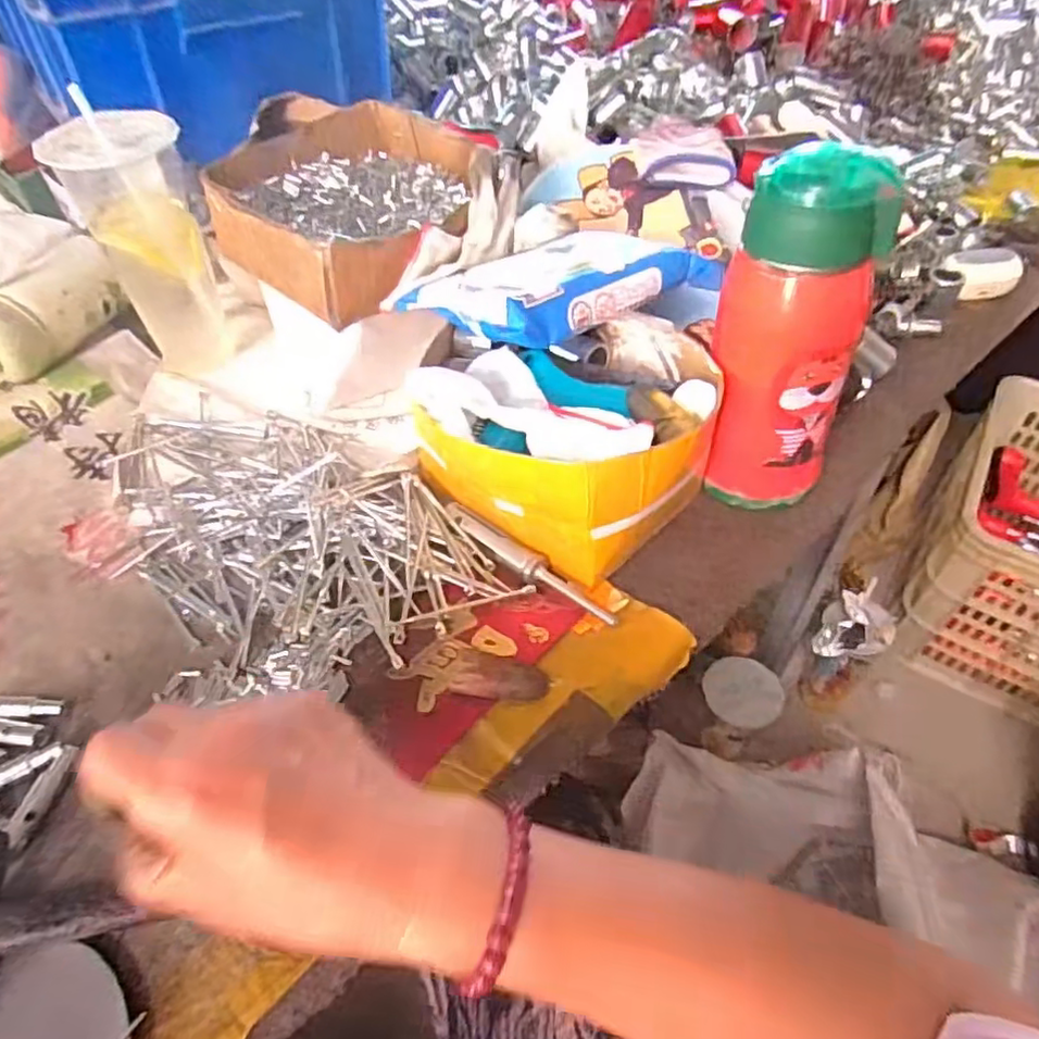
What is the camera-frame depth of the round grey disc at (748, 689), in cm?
79.9
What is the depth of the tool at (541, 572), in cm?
41.6
